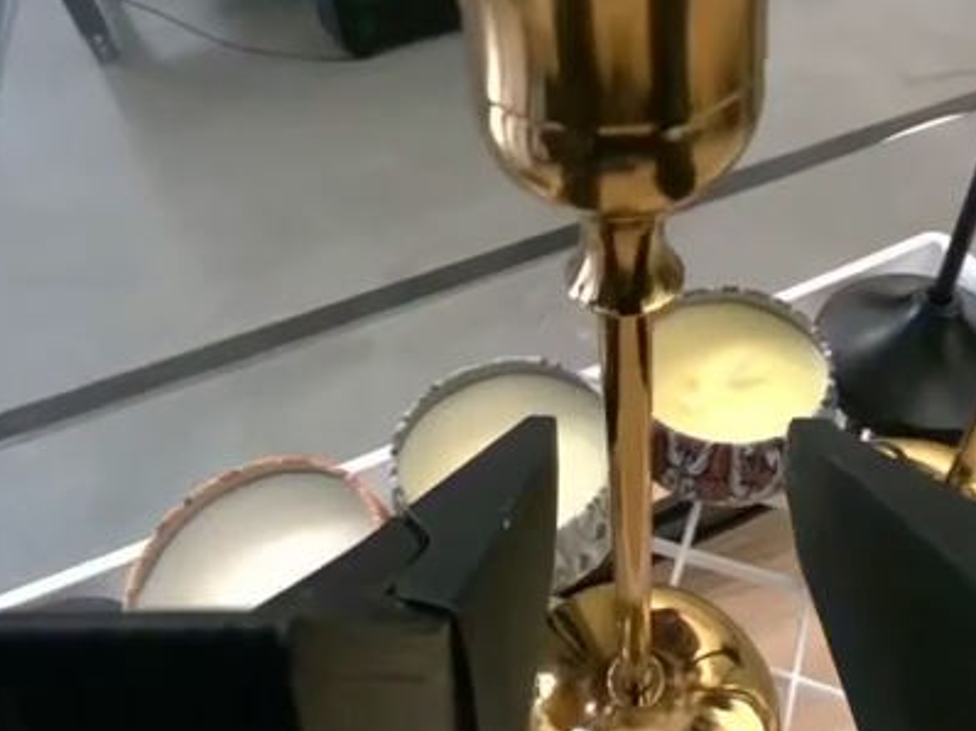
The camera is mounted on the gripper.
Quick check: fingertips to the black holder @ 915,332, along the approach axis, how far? Measured along the approach axis, the fingertips are short of the black holder @ 915,332 by 5.5 inches.
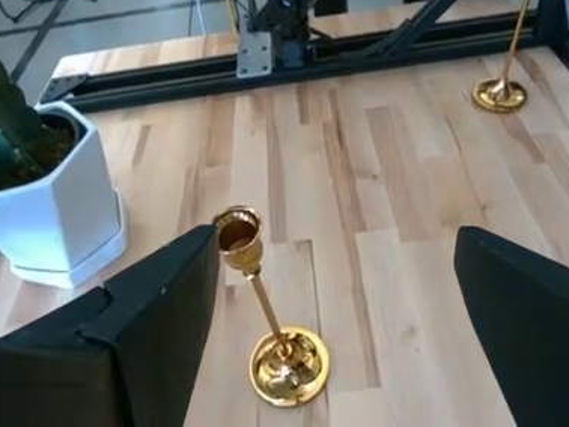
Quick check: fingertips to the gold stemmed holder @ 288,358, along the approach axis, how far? Measured along the approach axis, the fingertips are short of the gold stemmed holder @ 288,358 by 8.9 inches.
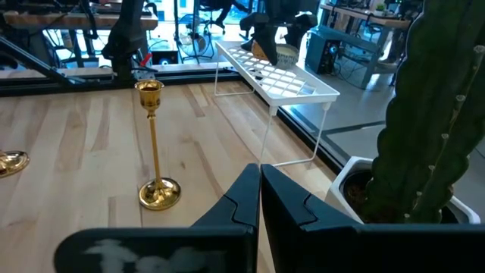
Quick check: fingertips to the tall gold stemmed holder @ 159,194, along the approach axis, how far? Measured along the approach axis, the fingertips are short of the tall gold stemmed holder @ 159,194 by 9.1 inches.
